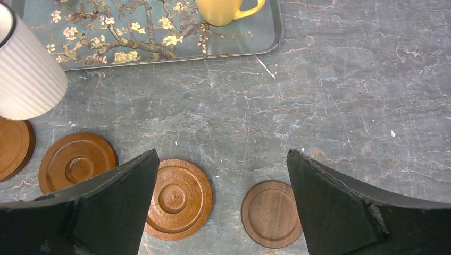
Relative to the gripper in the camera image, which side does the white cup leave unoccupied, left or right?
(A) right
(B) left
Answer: A
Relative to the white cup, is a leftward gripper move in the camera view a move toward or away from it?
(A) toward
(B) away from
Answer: A
